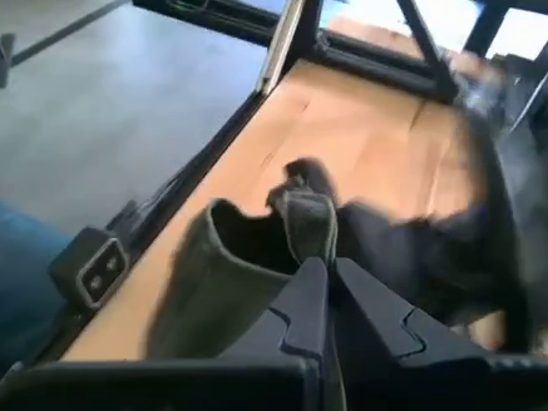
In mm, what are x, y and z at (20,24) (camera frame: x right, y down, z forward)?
(-1351, -968, 2226)

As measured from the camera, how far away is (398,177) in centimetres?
45.9

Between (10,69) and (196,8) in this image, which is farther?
(10,69)

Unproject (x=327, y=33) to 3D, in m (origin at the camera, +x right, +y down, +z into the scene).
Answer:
(0.084, -0.266, 0.623)

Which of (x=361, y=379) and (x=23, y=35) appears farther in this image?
(x=23, y=35)

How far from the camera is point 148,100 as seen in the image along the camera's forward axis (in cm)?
182.1

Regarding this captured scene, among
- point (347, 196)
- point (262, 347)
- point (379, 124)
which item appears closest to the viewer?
point (262, 347)

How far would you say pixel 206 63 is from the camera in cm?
207.8

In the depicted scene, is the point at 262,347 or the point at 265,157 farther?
the point at 265,157

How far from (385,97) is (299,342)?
554 millimetres

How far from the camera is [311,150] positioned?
1.550ft

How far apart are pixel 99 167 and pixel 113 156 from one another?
0.074 meters

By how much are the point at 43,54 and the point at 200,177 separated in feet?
6.589

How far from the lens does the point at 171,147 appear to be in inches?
63.99

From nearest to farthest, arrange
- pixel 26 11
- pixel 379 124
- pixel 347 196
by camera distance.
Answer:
pixel 347 196 < pixel 379 124 < pixel 26 11

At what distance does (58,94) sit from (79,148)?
15.70 inches

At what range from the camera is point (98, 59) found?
201.4 centimetres

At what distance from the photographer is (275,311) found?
0.239 ft

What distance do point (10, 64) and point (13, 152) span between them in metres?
0.660

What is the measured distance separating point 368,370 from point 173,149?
1.615 metres

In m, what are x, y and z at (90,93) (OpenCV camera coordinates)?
(-0.807, -0.496, 1.833)

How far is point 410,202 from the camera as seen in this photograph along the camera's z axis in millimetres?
435

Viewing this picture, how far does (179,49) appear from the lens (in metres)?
2.152
